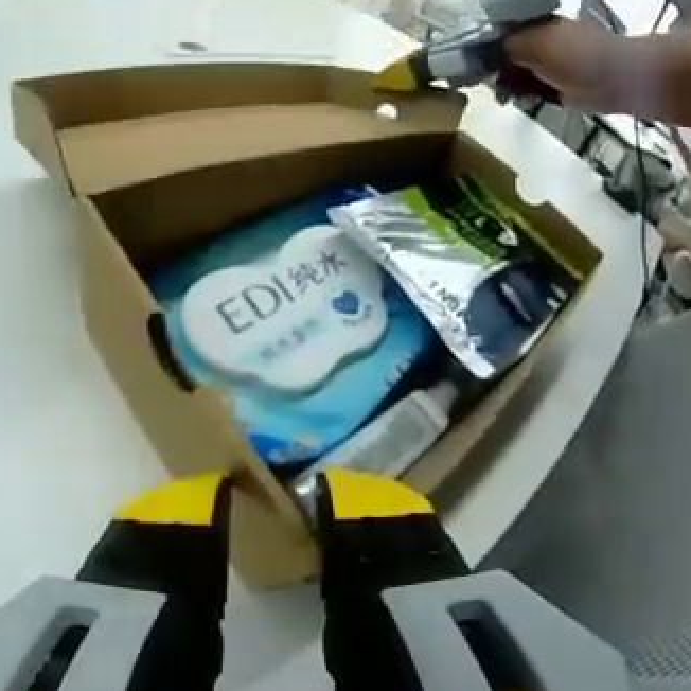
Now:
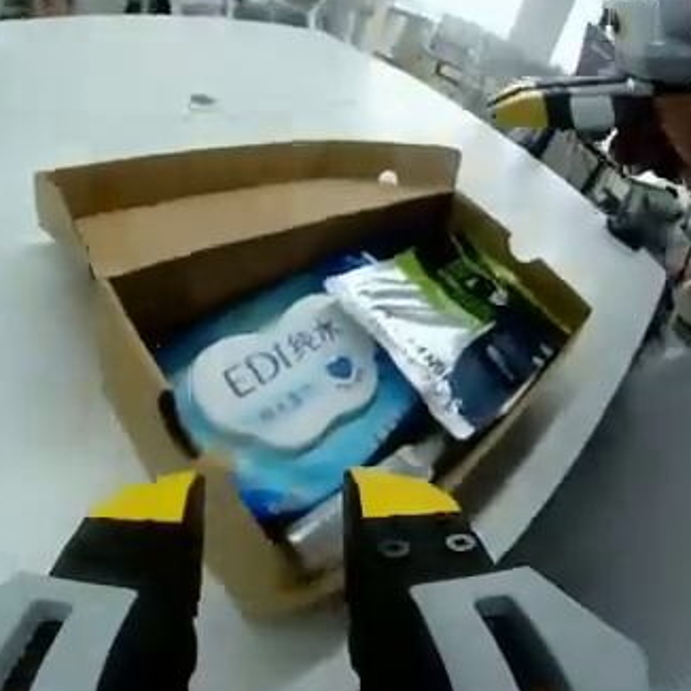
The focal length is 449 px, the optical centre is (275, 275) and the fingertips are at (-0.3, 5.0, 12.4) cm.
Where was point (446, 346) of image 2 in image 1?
[459, 281]
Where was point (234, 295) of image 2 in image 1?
[229, 223]
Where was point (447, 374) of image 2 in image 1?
[461, 310]
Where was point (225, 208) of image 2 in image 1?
[219, 128]
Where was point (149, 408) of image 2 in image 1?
[136, 338]
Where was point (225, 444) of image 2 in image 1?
[224, 382]
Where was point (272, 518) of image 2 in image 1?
[276, 467]
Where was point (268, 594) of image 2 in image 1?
[275, 556]
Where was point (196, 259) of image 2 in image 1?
[188, 179]
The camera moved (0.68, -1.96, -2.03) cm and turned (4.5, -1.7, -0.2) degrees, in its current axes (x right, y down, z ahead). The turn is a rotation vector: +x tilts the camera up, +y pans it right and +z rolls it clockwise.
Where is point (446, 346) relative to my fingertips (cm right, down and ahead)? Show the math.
Match in image 1: (459, 281)
Lens distortion: too large to triangulate
Estimated depth ≈ 24.3 cm
Right of the camera ≈ 9.8 cm
Down from the camera ≈ 4.1 cm
From the fingertips = (right, down, depth) − fingertips = (9.8, 4.1, 24.3) − (-0.3, 5.0, 12.4) = (10.1, -0.9, 11.9) cm
Between the fingers? no
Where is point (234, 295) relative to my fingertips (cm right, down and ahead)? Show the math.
Match in image 1: (229, 223)
Lens distortion: small
With the camera's turn undone = (229, 223) rotated by (-4.5, 1.7, 0.2) degrees = (243, 258)
Disparity in y = 258 − 295 = -37 px
Pixels from centre = 258 − 275 = -17 px
Depth = (focal length × move down − pixels from centre × move ahead) ÷ disparity = (449 × (-1.96) − (-17) × (-2.03)) ÷ (-37) = (-880.04 − 34.51) ÷ (-37) = -914.55 ÷ (-37) = 24.7 cm
Right of the camera = (x − centre x) × depth ÷ focal length = (234 − 275) × 24.7 ÷ 449 = -2.3 cm
Down from the camera = (y − centre y) × depth ÷ focal length = (295 − 275) × 24.7 ÷ 449 = 1.1 cm
From the fingertips = (right, down, depth) − fingertips = (-2.3, 1.1, 24.7) − (-0.3, 5.0, 12.4) = (-2.0, -3.9, 12.3) cm
Between the fingers? no
